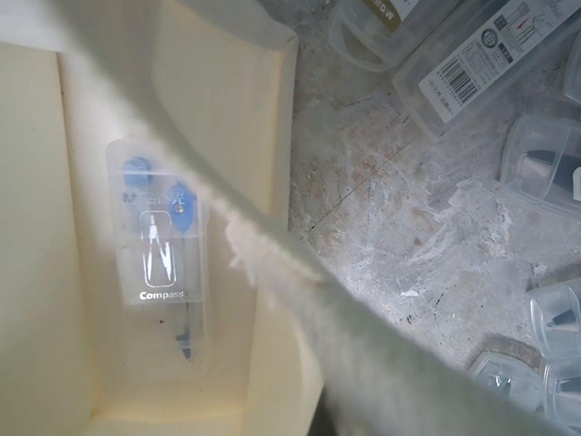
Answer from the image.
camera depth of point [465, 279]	17.9 centimetres.
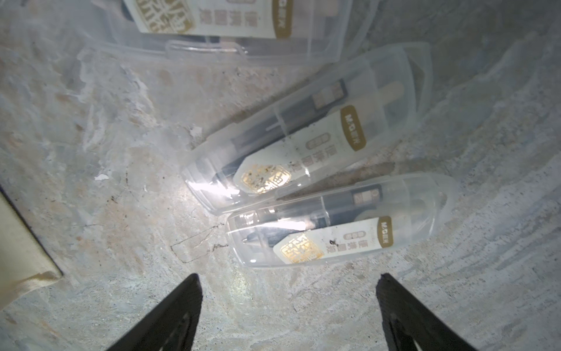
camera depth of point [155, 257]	16.2 centimetres.
